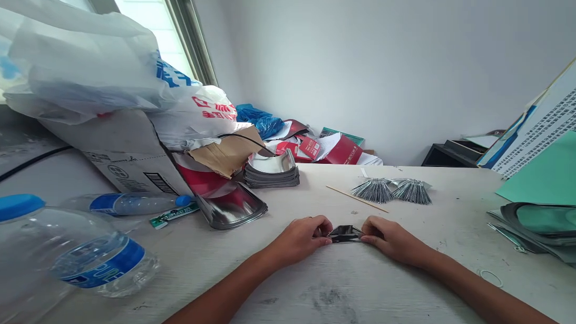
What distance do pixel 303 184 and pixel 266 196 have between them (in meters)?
0.120

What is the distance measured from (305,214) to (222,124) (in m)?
0.370

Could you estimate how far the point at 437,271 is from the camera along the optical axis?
0.218 m

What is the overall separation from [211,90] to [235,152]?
0.781 ft

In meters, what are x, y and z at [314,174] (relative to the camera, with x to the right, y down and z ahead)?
(0.091, 0.055, 0.564)

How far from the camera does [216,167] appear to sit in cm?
41.9

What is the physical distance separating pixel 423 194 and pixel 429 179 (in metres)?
0.143

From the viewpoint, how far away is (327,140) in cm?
111.6

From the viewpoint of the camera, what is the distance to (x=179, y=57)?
781mm

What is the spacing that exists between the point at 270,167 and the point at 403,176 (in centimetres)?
44.1

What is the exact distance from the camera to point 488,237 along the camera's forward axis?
280 mm

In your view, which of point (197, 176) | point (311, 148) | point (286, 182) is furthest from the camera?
point (311, 148)

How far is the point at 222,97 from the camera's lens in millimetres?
547

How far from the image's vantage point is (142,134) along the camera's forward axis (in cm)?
36.3

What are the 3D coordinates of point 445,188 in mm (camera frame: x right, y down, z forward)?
(478, 109, 427)

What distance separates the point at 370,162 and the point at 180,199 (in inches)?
39.87

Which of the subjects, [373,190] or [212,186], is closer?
[373,190]

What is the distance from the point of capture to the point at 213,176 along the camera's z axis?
1.673 feet

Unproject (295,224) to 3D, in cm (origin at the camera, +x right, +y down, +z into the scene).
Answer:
(1.6, 14.9, 30.5)

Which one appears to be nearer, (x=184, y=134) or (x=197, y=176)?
(x=184, y=134)

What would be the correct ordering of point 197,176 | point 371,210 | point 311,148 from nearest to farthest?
point 371,210, point 197,176, point 311,148

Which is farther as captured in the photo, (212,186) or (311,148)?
(311,148)

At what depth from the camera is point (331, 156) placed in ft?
3.171
